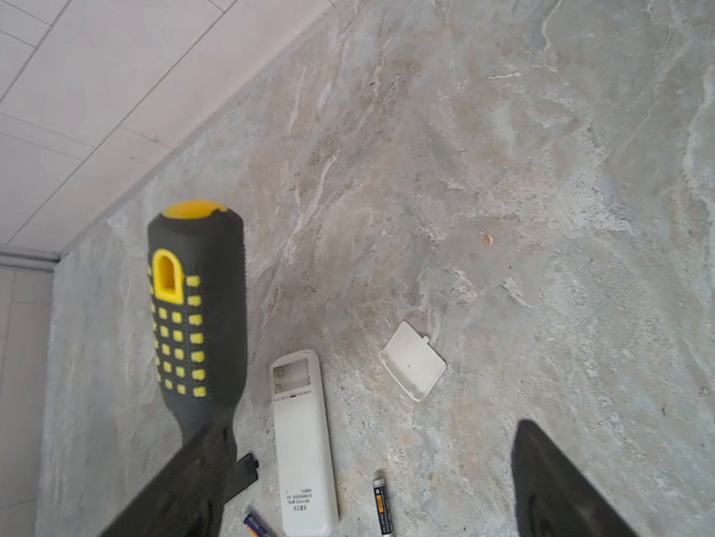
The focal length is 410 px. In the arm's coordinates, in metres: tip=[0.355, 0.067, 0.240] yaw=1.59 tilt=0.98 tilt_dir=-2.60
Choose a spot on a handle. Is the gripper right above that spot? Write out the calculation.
Handle: at (200, 322)
Where the gripper would land: (562, 392)
Error right in the picture ≈ -0.048 m
Error up in the picture ≈ 0.028 m
Picture right, in the arm's axes = (cos(yaw), sin(yaw)) = (cos(1.59), sin(1.59)) = (-0.019, 1.000)
Picture up, in the arm's axes = (-sin(yaw), cos(yaw)) = (-1.000, -0.019)
Move = error right × picture right + error up × picture up = -0.048 × (-0.019, 1.000) + 0.028 × (-1.000, -0.019) = (-0.027, -0.049) m
Target = tip + move = (0.355, 0.067) + (-0.027, -0.049) = (0.328, 0.018) m
Length of the move = √((-0.027)² + (-0.049)²) = 0.056 m
Lined up (within 0.02 m)? 0.056 ≥ 0.02, so no
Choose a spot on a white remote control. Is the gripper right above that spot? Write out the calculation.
White remote control: at (302, 444)
Where the gripper would land: (562, 392)
Error right in the picture ≈ -0.207 m
Error up in the picture ≈ -0.043 m
Picture right, in the arm's axes = (cos(yaw), sin(yaw)) = (cos(1.59), sin(1.59)) = (-0.019, 1.000)
Picture up, in the arm's axes = (-sin(yaw), cos(yaw)) = (-1.000, -0.019)
Move = error right × picture right + error up × picture up = -0.207 × (-0.019, 1.000) + (-0.043) × (-1.000, -0.019) = (0.047, -0.206) m
Target = tip + move = (0.355, 0.067) + (0.047, -0.206) = (0.402, -0.139) m
Length of the move = √(0.047² + (-0.206)²) = 0.211 m
Lined up (within 0.02 m)? 0.211 ≥ 0.02, so no
